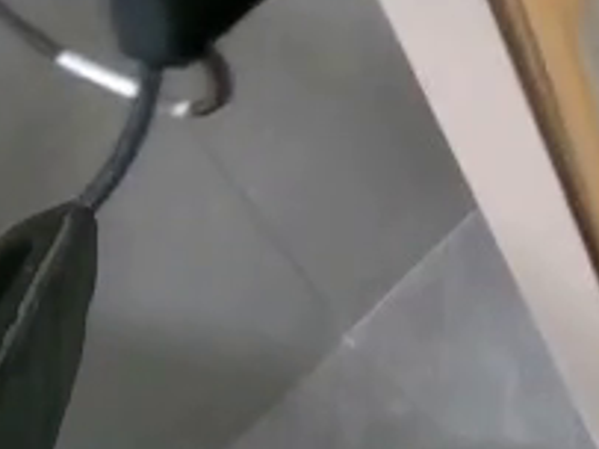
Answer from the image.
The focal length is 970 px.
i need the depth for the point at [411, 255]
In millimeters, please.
1028 millimeters
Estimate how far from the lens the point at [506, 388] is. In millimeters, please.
848 millimeters
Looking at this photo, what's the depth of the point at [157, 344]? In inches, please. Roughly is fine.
37 inches
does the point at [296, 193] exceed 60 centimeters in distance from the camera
Yes
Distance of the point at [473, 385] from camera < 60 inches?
Yes
